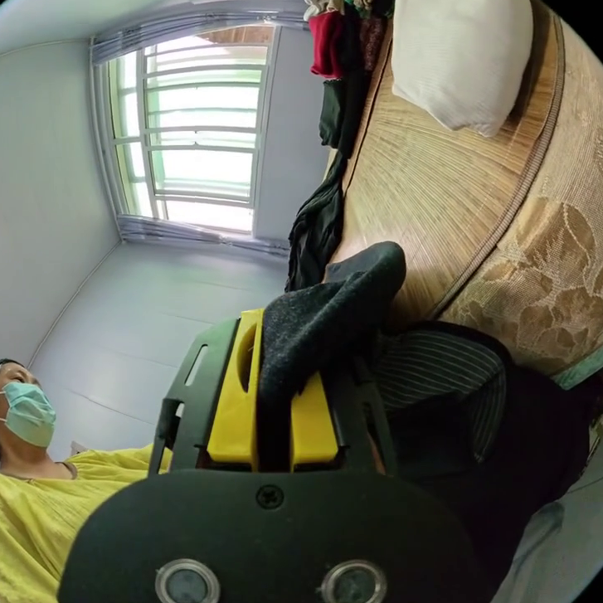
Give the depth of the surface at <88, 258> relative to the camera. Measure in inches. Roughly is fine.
roughly 94 in

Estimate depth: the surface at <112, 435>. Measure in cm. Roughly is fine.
roughly 142 cm

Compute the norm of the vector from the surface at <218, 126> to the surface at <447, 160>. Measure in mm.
roughly 2679 mm

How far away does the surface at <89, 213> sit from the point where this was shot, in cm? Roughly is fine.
roughly 217 cm

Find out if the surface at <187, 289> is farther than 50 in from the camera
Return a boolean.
true

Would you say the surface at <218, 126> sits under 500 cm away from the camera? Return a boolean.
true

